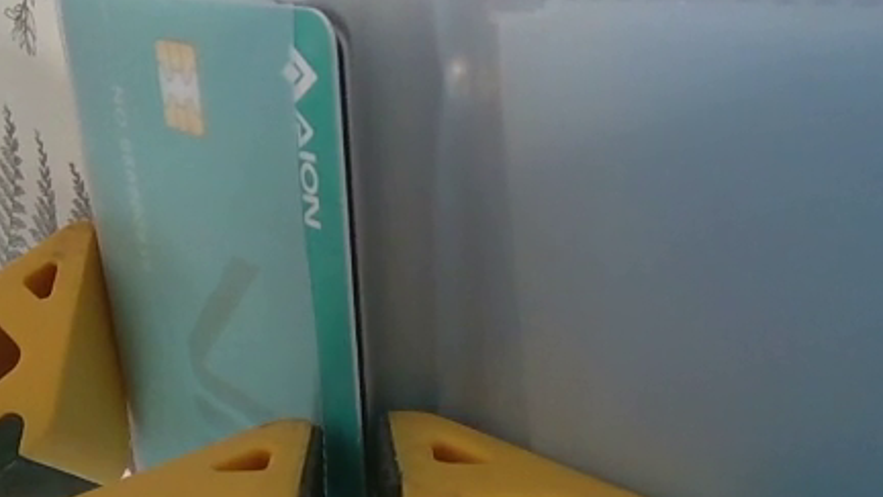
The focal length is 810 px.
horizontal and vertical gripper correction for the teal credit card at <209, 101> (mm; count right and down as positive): [-16, -37]
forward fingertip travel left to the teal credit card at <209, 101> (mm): 18
